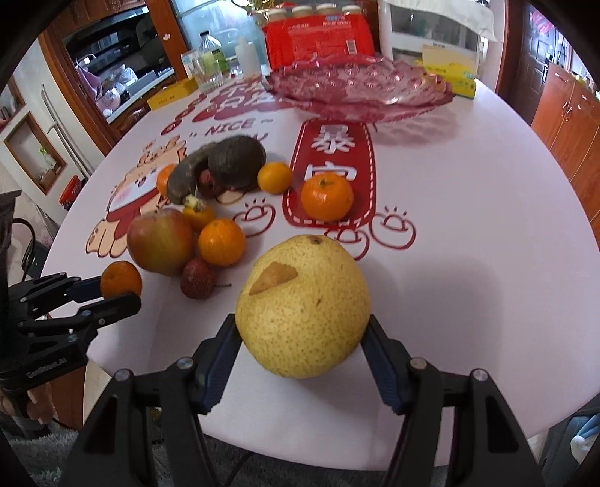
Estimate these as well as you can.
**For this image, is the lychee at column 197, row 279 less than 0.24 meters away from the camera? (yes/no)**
Yes

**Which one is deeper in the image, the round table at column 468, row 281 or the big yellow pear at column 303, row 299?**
The round table

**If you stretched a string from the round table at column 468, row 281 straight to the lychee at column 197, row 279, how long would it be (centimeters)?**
~22.3 centimeters

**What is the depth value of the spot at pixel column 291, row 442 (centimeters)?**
~12.3 centimeters

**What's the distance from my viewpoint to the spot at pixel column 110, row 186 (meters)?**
~0.340 meters

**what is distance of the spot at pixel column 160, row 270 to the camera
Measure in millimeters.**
~165 millimeters

